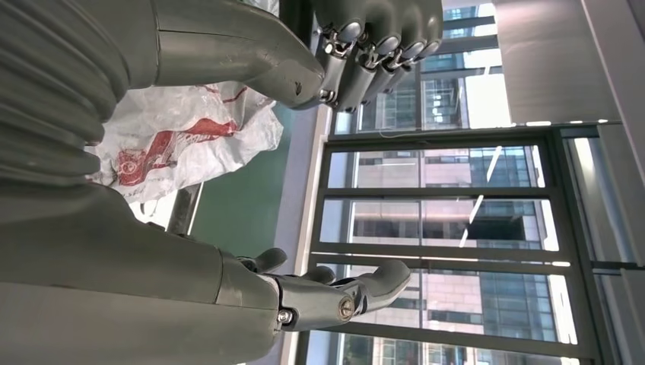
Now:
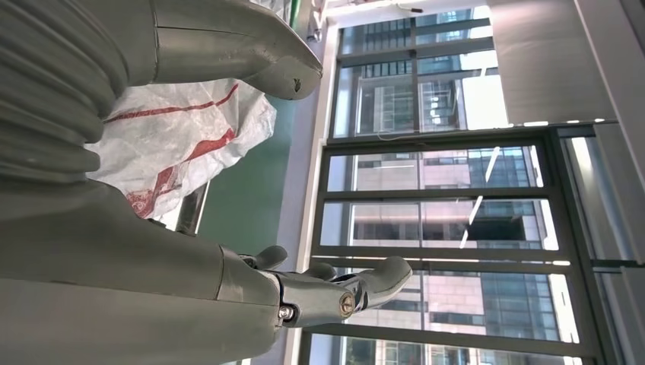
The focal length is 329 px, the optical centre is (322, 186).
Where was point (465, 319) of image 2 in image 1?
[463, 318]
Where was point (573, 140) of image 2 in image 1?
[576, 140]
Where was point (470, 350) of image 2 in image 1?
[467, 348]
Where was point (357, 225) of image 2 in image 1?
[357, 222]
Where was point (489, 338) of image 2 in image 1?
[487, 338]
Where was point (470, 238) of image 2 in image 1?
[470, 237]
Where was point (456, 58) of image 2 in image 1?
[460, 56]
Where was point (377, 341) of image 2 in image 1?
[375, 338]
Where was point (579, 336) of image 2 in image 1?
[578, 337]
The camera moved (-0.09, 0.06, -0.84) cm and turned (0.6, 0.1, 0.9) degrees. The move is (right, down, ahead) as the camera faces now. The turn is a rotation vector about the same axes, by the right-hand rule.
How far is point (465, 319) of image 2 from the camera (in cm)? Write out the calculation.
Match in image 1: (463, 318)
Lens distortion: small
Without the rotation = (463, 318) rotated by (-0.6, -0.1, -0.9) degrees = (465, 320)
Parallax in y = 320 - 319 = 1 px, too small to triangulate
Estimated depth ≈ 255.5 cm
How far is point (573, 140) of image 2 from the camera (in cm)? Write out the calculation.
Match in image 1: (576, 140)
Lens distortion: small
Without the rotation = (576, 140) rotated by (-0.6, -0.1, -0.9) degrees = (574, 140)
Parallax in x = 574 - 573 = 1 px, too small to triangulate
Estimated depth ≈ 268.1 cm
